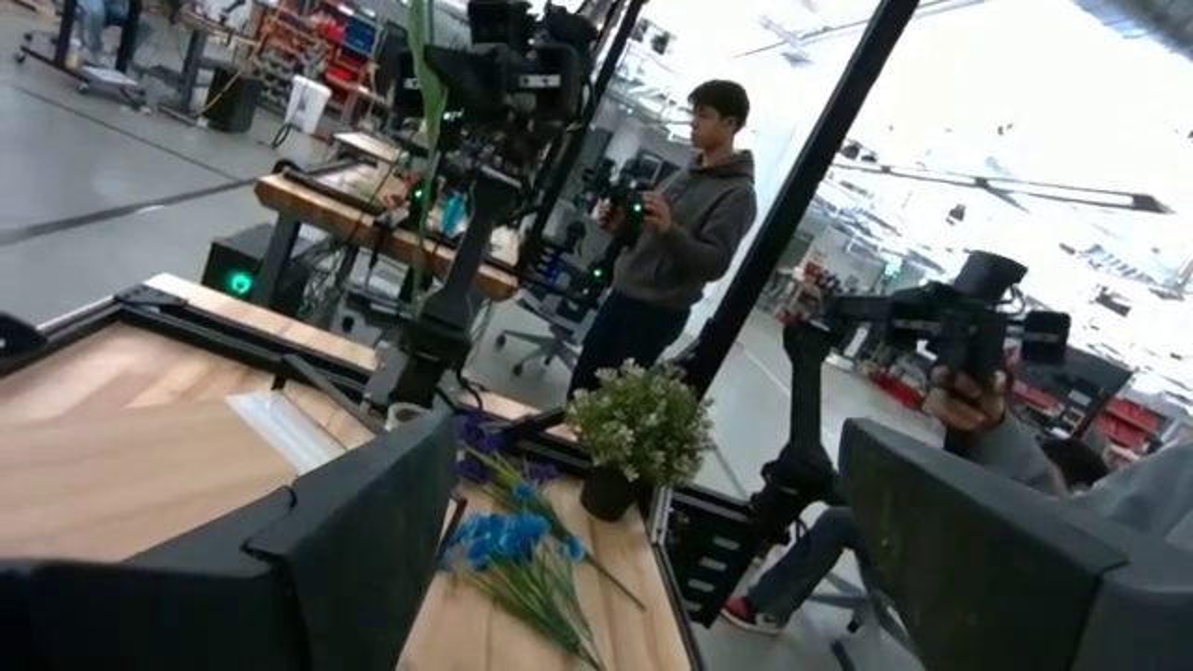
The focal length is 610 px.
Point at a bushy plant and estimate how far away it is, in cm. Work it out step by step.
Location: (640, 422)
Opposite edges: (567, 416), (711, 429)
Span in the image = sqrt((711 - 567)**2 + (429 - 416)**2) = 145 px
Actual span ~ 19.0 cm
Depth = focal length * actual span / span in the image = 610 * 19.0 / 145 = 79.9 cm
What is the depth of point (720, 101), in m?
2.071
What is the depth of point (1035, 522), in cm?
6.8
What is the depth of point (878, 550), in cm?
9.4
